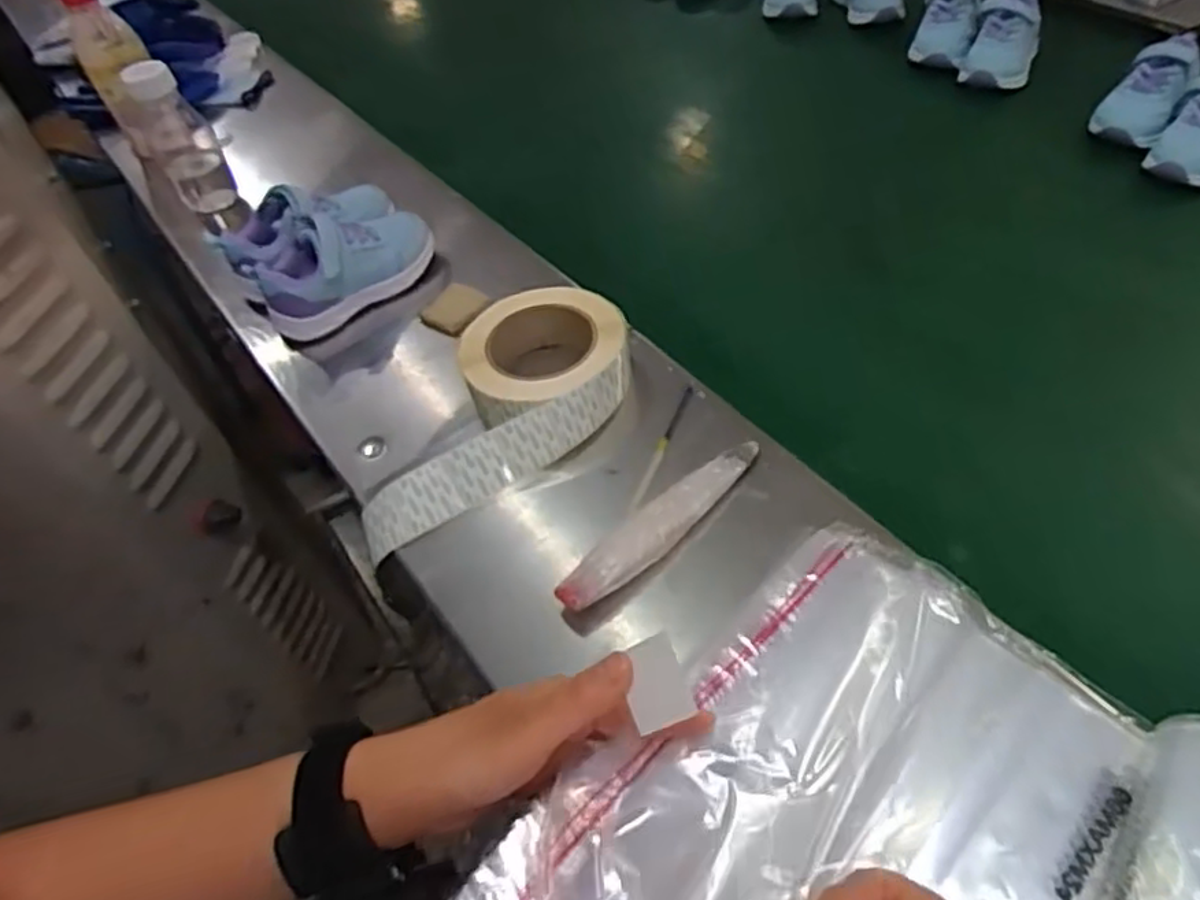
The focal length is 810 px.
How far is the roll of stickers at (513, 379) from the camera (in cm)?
56.8
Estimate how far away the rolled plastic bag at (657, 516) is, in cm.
51.2
